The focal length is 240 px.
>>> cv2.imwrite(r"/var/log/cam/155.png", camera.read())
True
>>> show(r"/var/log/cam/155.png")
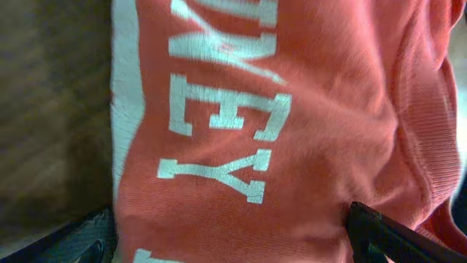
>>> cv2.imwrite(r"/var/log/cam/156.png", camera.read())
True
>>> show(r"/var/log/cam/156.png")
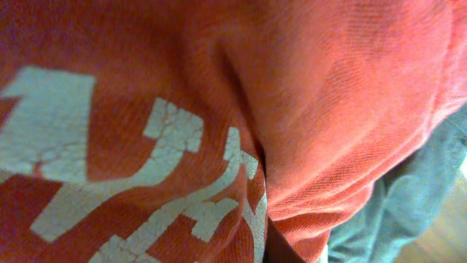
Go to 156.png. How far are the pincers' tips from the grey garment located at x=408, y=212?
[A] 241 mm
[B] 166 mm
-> B
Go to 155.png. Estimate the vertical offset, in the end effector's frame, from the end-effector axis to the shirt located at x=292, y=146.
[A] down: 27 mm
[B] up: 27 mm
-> B
